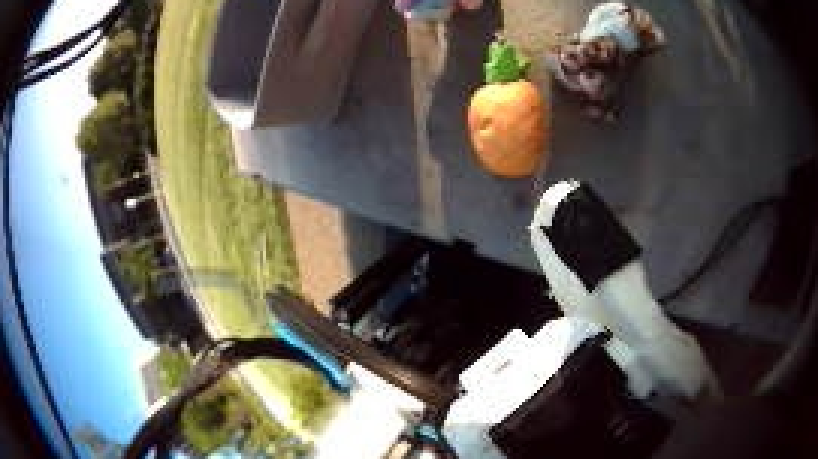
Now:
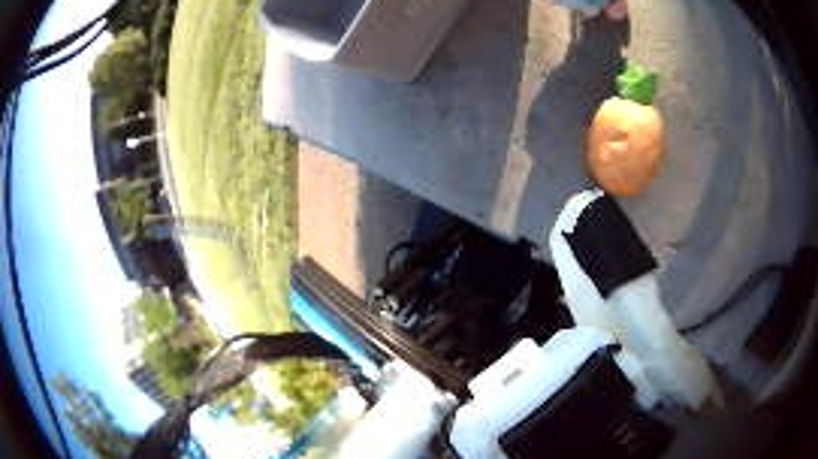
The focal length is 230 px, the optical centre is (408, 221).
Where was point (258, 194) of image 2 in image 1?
[256, 238]
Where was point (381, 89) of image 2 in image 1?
[315, 131]
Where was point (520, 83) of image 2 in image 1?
[413, 99]
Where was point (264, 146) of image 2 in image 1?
[253, 193]
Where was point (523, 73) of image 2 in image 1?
[414, 91]
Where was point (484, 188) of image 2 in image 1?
[410, 200]
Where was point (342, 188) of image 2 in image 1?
[328, 222]
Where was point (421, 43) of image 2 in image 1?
[327, 89]
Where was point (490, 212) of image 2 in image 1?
[421, 220]
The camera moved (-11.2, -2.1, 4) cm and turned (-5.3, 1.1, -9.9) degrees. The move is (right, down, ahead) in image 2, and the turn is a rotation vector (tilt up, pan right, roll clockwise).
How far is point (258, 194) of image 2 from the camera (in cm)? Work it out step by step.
Match in image 1: (256, 238)
Lens distortion: too large to triangulate
Depth by eye ≈ 198.7 cm
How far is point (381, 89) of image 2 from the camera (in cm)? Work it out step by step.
Match in image 1: (315, 131)
Lens distortion: too large to triangulate
Depth by eye ≈ 36.4 cm
